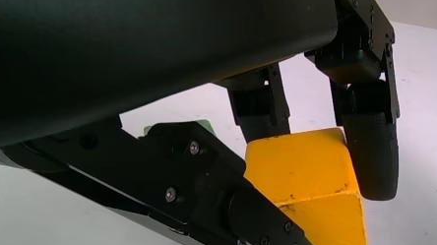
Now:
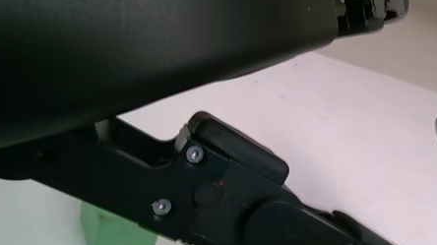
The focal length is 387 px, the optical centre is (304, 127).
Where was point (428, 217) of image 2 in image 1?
out of view
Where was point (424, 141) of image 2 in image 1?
out of view
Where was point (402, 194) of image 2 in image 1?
out of view
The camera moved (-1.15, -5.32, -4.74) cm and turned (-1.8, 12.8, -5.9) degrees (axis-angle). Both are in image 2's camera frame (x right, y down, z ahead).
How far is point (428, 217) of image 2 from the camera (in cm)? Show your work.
Match in image 1: out of view, so can't triangulate
Depth ≈ 49.0 cm
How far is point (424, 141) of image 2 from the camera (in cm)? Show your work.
Match in image 1: out of view, so can't triangulate
Depth ≈ 64.1 cm
